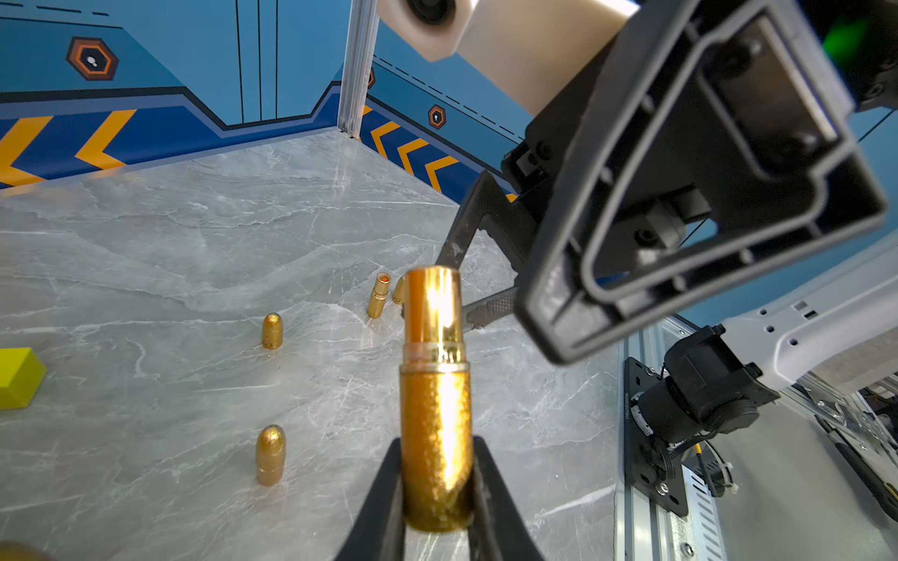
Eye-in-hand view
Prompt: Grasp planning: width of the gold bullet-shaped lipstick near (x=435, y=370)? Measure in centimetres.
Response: 1.7 centimetres

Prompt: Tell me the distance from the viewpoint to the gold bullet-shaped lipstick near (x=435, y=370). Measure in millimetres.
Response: 74 millimetres

